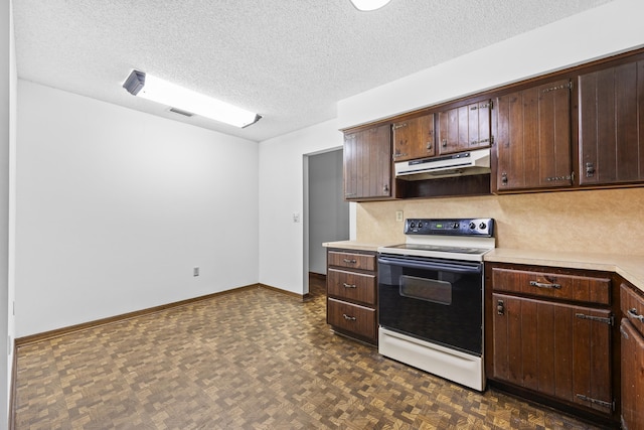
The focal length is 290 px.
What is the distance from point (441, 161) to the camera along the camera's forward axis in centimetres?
241

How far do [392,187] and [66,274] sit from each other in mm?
3400

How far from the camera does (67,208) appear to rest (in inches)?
116

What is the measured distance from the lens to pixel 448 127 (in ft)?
7.91

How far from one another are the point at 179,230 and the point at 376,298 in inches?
110

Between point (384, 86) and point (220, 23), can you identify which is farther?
point (384, 86)

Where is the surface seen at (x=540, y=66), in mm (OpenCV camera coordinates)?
(1496, -1011, 1969)

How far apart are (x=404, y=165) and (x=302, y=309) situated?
223 cm

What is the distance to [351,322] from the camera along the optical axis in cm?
274

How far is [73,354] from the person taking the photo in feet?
8.13

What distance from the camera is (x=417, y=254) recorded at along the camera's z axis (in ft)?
7.36

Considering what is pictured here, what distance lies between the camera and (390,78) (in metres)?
2.70

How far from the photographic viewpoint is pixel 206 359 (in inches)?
95.7

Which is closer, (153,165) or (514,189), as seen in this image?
(514,189)

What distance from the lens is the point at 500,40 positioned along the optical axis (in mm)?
2133

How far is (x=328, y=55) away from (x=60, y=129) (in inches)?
110

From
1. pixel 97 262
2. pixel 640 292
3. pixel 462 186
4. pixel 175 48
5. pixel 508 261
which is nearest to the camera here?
pixel 640 292

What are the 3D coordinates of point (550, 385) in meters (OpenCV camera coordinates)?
(1.36, 1.01, 1.72)

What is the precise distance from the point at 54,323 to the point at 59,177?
1.46 m

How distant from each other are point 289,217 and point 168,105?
2.13 metres

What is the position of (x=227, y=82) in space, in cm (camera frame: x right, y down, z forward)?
(-91, -128, 278)

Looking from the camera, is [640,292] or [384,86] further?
[384,86]

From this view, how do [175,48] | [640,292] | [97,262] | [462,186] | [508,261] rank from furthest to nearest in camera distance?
[97,262] → [462,186] → [175,48] → [508,261] → [640,292]
